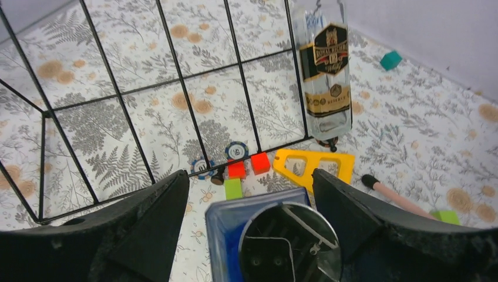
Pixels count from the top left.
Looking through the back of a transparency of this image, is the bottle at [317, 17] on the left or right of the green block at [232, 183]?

Left.

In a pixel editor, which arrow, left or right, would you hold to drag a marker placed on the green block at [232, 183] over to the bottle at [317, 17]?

Right.

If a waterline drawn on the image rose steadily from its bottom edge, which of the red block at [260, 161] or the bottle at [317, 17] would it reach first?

The red block.

